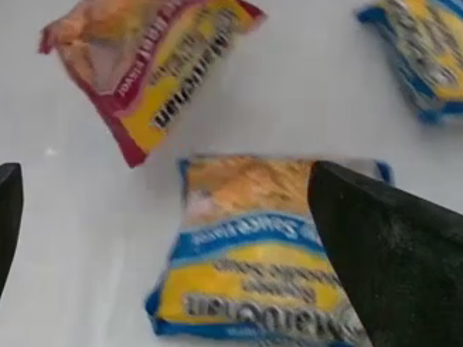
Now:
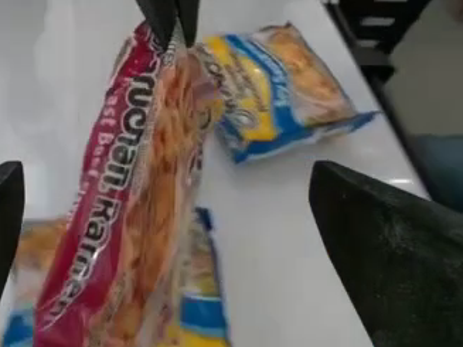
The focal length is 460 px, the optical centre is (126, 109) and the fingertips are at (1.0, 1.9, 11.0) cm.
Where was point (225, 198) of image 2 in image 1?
[408, 157]
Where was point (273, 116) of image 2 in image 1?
out of view
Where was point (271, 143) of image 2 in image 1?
out of view
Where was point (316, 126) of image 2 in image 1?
out of view
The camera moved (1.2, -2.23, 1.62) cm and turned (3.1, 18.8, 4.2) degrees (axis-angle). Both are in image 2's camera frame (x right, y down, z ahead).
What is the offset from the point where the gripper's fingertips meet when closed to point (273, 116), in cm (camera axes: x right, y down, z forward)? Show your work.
Same point in image 1: out of view, so can't triangulate
Depth ≈ 33.5 cm
Right of the camera = (x − centre x) × depth ÷ focal length = (273 − 126) × 33.5 ÷ 460 = 10.7 cm
Down from the camera = (y − centre y) × depth ÷ focal length = (116 − 109) × 33.5 ÷ 460 = 0.5 cm
Offset = (right, down, depth) − fingertips = (10.7, 0.5, 33.5) − (1.0, 1.9, 11.0) = (9.7, -1.4, 22.5) cm
Would closing now pinch that exact spot? no
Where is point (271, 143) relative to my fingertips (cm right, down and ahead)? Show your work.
Same point in image 1: out of view, so can't triangulate
Depth ≈ 32.6 cm
Right of the camera = (x − centre x) × depth ÷ focal length = (271 − 126) × 32.6 ÷ 460 = 10.3 cm
Down from the camera = (y − centre y) × depth ÷ focal length = (143 − 109) × 32.6 ÷ 460 = 2.4 cm
Offset = (right, down, depth) − fingertips = (10.3, 2.4, 32.6) − (1.0, 1.9, 11.0) = (9.3, 0.5, 21.6) cm
Would closing now pinch that exact spot? no
